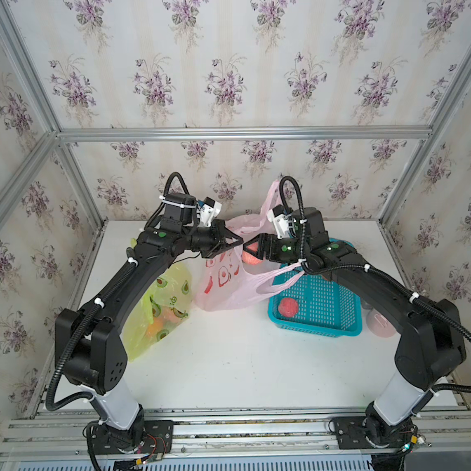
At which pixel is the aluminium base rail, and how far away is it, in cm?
(460, 452), 73.5 cm
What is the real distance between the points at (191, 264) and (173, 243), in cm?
48.5
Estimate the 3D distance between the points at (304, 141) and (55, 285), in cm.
95.0
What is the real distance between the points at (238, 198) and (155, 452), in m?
0.844
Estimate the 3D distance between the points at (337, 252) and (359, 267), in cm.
5.8
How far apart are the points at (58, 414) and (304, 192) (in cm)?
105.4
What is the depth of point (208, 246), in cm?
70.9
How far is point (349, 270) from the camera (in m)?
0.578
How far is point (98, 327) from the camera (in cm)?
44.1
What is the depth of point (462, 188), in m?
0.891
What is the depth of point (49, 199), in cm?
93.7
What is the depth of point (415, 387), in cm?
51.6
